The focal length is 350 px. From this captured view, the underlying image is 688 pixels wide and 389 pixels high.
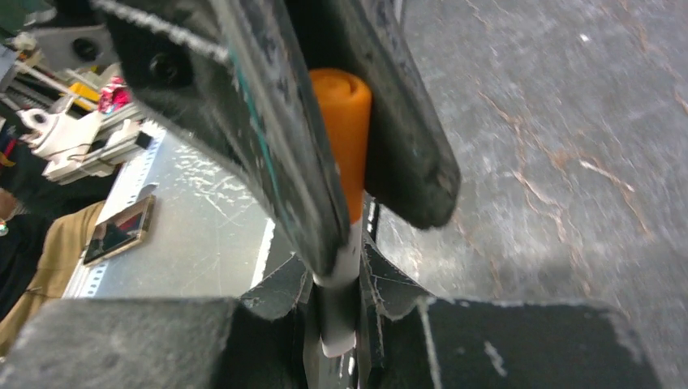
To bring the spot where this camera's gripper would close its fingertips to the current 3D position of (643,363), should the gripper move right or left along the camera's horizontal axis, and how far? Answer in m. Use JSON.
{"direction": "right", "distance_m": 0.028}

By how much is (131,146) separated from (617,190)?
0.713m

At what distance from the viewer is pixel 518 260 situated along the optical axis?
0.735 ft

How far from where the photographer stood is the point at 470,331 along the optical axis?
0.106 ft

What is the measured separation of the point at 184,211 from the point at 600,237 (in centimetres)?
45.9

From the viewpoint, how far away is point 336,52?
5.4 cm

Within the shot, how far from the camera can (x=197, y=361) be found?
3.1 cm

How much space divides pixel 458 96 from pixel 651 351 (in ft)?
0.715

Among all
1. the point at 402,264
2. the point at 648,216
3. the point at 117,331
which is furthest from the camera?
the point at 402,264

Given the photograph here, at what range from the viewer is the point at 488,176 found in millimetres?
260

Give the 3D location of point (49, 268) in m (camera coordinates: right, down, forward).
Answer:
(-0.679, 0.169, 0.804)

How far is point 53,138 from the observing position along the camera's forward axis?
759mm

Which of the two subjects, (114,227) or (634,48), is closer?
(634,48)

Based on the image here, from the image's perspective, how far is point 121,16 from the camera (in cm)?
7.8

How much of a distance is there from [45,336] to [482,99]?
0.312 m

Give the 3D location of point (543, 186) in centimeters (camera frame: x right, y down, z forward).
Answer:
(13.6, -0.6, 23.5)

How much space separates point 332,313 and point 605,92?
25.4 cm

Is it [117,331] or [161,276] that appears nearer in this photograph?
[117,331]

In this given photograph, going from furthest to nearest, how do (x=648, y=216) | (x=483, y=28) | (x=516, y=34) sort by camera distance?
(x=483, y=28), (x=516, y=34), (x=648, y=216)

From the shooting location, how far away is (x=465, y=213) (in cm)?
25.8

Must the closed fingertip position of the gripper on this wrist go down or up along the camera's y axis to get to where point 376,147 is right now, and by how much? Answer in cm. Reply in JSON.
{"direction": "up", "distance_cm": 2.5}

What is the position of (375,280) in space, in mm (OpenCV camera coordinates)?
(8, 22, 89)

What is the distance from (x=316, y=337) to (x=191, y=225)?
410mm

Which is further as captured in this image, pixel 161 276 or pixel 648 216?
pixel 161 276

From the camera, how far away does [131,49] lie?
0.082 m

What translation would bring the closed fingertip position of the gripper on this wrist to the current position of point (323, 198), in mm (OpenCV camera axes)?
(-1, -16, -101)

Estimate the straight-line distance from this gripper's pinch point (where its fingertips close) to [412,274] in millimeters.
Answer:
130
